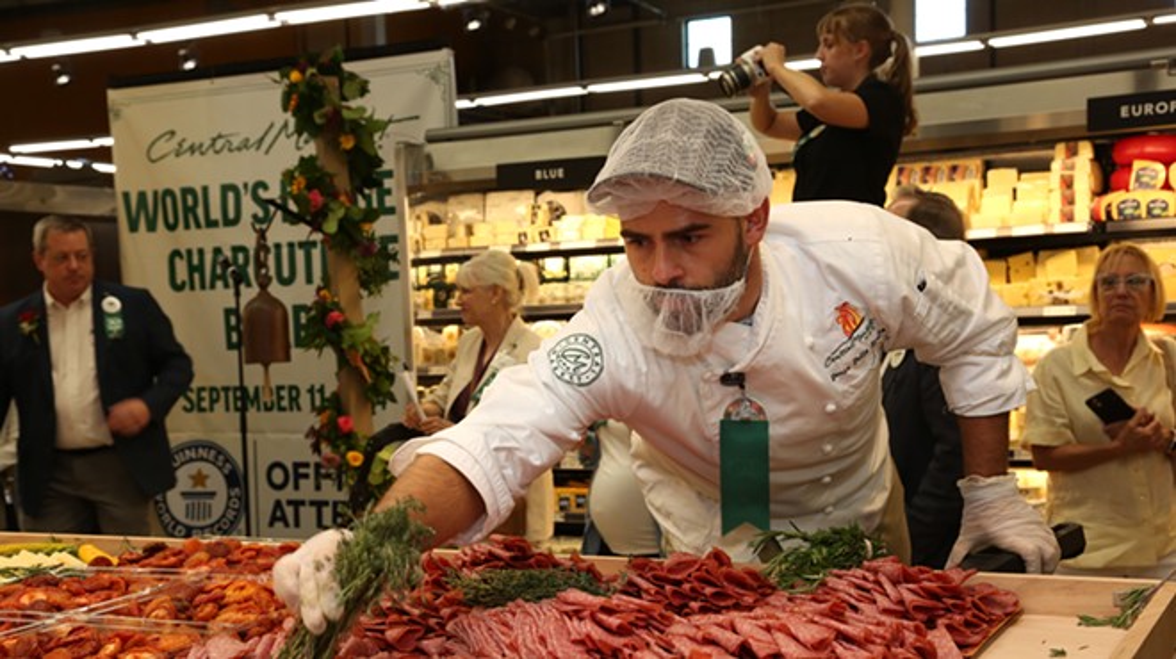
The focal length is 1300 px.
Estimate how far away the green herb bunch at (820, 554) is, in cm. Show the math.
Opposite edges: (761, 562), (887, 553)
Real size ≈ 22.4 cm
Size in pixels = √((887 − 761)² + (562 − 553)²) = 126 px
Distance from the camera = focal length × real size ÷ size in pixels = 1300 × 22.4 ÷ 126 = 231.1 cm
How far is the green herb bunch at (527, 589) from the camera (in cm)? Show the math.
Opposite edges: (455, 590), (601, 579)
Real size ≈ 25.0 cm
Size in pixels = √((601 − 455)² + (590 − 579)²) = 146 px
Distance from the camera = focal length × real size ÷ size in pixels = 1300 × 25.0 ÷ 146 = 222.6 cm
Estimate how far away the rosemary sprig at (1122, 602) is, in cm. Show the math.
Opposite edges: (1092, 627), (1160, 584)
Real size ≈ 13.2 cm
Size in pixels = √((1160 − 1092)² + (627 − 584)²) = 80 px
Distance from the camera = focal length × real size ÷ size in pixels = 1300 × 13.2 ÷ 80 = 214.5 cm
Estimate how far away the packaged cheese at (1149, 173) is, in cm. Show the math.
Opposite edges: (1129, 175), (1167, 175)
Real size ≈ 15.6 cm
Size in pixels = 1167 − 1129 = 38 px
Distance from the camera = focal length × real size ÷ size in pixels = 1300 × 15.6 ÷ 38 = 533.7 cm
